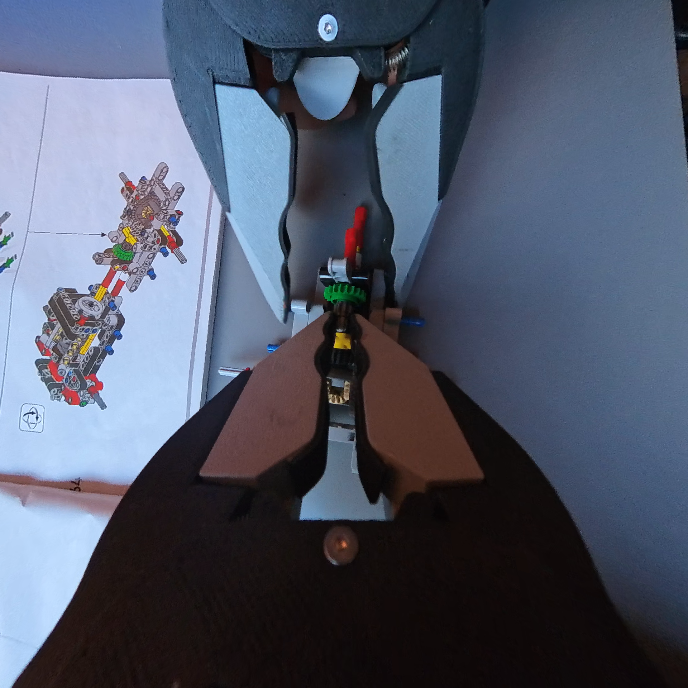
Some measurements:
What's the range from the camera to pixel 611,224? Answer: Around 0.168 meters.
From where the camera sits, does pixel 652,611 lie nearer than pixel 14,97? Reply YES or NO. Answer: YES
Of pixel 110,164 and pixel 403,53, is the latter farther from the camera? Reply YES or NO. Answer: NO
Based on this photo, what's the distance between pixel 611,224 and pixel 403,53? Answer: That's roughly 0.155 meters.
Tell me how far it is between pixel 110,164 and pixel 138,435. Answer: roughly 0.171 meters
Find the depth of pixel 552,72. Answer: The camera is 0.176 meters from pixel 552,72.
